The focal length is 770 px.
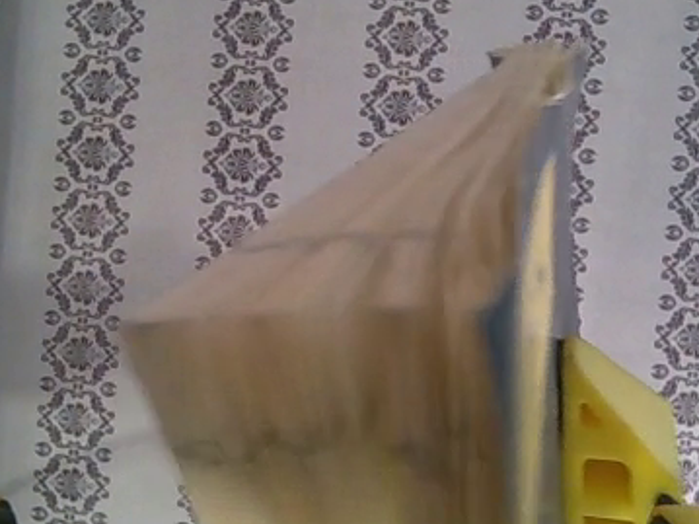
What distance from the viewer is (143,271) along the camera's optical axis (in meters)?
0.68

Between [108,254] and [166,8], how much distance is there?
223 mm

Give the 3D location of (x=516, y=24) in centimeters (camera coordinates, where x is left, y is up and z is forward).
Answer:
(-14.4, 20.4, 66.2)

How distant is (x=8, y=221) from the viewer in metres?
0.68

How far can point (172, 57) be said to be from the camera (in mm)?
670

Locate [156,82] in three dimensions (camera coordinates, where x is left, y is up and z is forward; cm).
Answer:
(17.1, 15.8, 67.1)

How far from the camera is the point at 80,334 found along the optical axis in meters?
0.68

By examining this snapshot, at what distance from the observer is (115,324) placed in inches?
26.66

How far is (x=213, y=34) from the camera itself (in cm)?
66.9

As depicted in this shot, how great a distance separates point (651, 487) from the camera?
0.17 meters

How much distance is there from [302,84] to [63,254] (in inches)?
10.28

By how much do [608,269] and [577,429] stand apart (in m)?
0.53

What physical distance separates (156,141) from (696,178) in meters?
0.47

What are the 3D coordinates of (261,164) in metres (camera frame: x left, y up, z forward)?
(0.077, 0.085, 0.672)

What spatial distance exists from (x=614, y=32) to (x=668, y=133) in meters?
0.10

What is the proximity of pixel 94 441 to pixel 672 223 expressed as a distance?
0.54 m

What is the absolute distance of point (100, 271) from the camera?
2.218 feet

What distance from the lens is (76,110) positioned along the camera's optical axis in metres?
0.67
